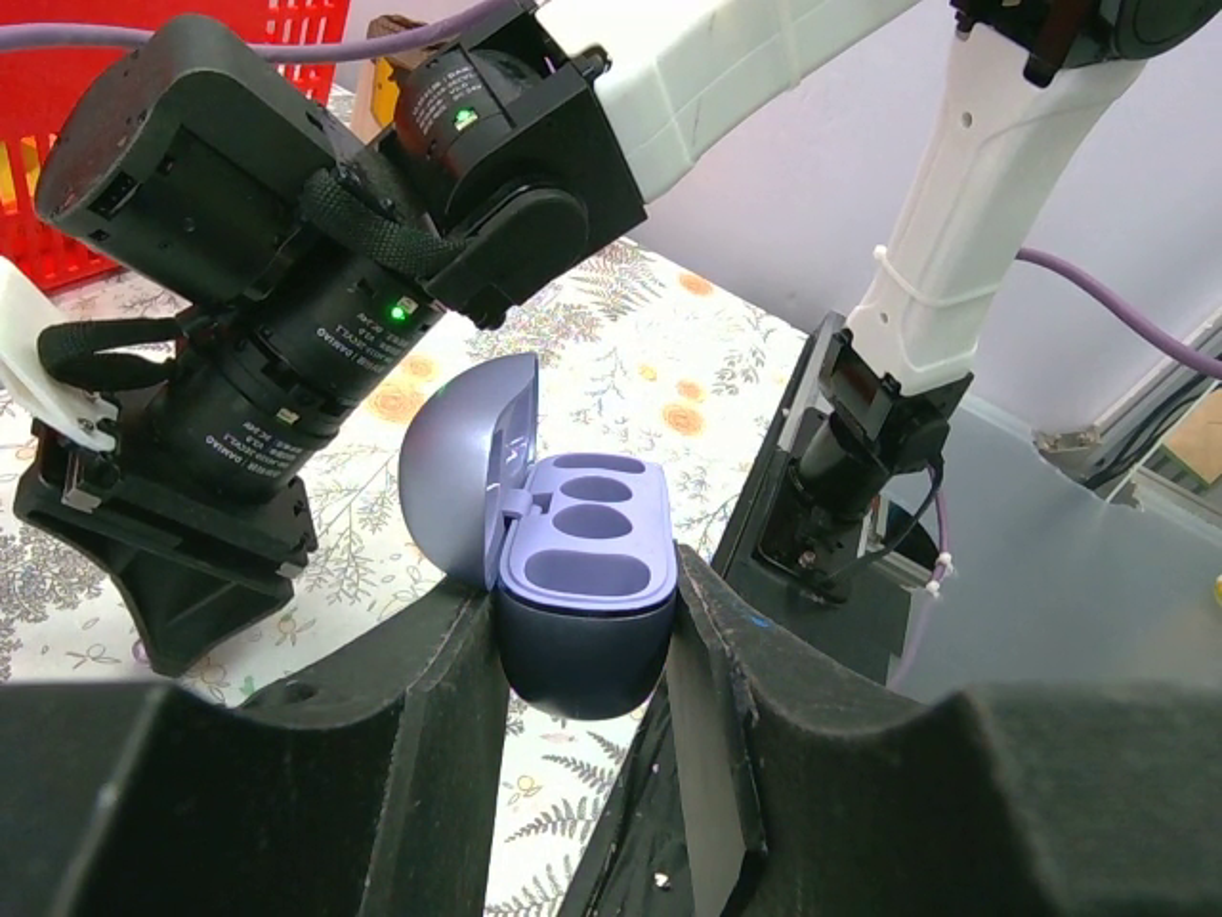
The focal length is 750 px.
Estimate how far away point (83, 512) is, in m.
0.246
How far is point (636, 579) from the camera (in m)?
0.113
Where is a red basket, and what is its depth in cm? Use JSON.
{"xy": [44, 85], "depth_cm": 37.8}
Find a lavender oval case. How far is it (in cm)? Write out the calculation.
Position in the image: (566, 535)
Opposite edges: (454, 381), (656, 680)
Size in the image = sqrt((656 - 454)^2 + (680 - 381)^2) = 361 px
True size: about 5.4 cm
Distance from the camera = focal length * true size / size in the image = 750 * 5.4 / 361 = 11.2 cm
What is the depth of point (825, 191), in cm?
72.2
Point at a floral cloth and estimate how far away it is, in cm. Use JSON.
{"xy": [663, 371], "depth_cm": 62.5}
